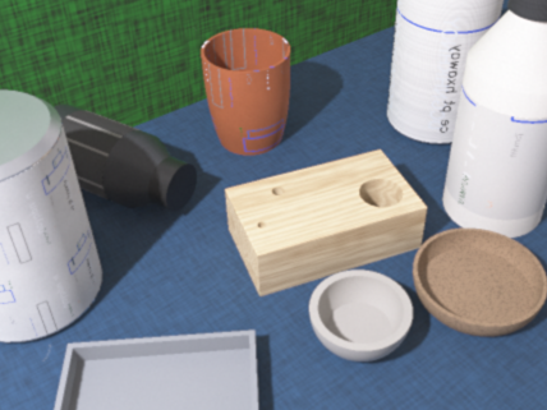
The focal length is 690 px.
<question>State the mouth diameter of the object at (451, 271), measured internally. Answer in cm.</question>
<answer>7</answer>
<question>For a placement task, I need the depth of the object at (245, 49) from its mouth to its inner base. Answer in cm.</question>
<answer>7</answer>
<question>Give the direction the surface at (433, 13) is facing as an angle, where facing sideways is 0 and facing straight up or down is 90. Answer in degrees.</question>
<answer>0</answer>
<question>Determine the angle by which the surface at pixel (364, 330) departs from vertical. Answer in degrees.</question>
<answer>90</answer>
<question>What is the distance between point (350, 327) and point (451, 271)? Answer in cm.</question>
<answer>7</answer>
